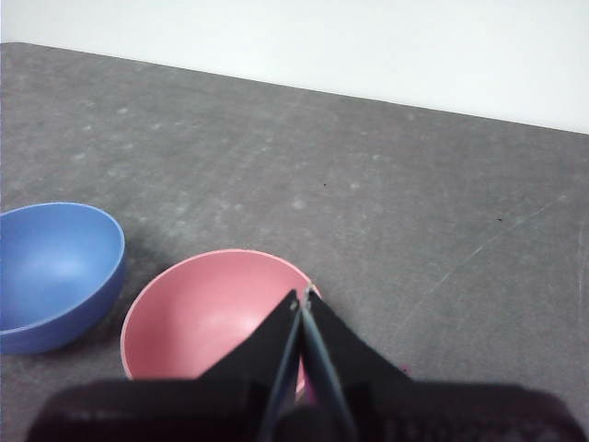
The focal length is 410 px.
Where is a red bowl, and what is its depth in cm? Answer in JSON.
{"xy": [207, 314], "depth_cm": 37.0}
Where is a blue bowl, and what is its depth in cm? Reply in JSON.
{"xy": [51, 271], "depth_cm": 40.9}
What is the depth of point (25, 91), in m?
0.722
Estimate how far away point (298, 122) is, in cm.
69.5
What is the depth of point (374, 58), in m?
0.731
